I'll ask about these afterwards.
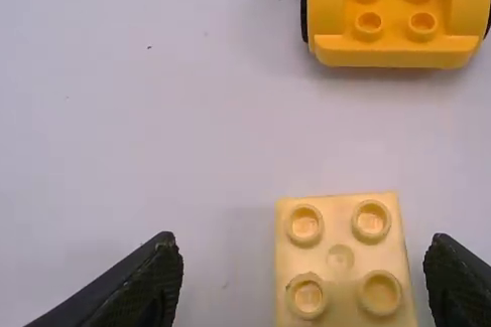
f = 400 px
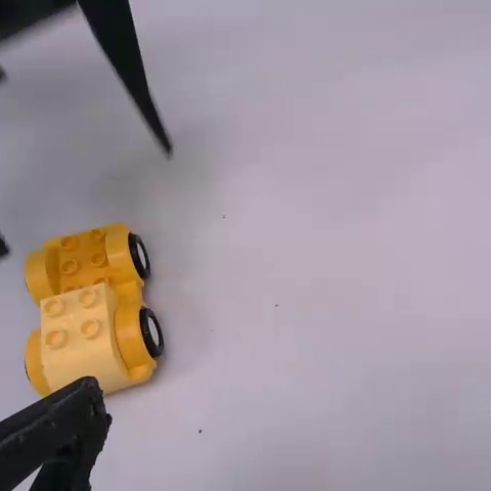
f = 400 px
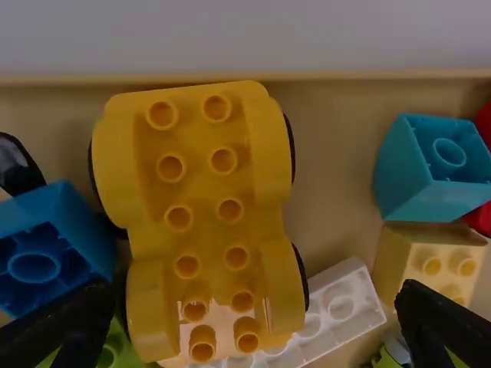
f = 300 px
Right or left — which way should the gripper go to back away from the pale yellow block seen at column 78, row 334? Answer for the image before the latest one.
Right
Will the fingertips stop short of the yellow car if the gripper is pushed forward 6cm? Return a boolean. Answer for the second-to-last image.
True
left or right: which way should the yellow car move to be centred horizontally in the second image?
Right
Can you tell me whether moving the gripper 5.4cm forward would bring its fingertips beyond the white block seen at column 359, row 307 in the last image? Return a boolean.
True
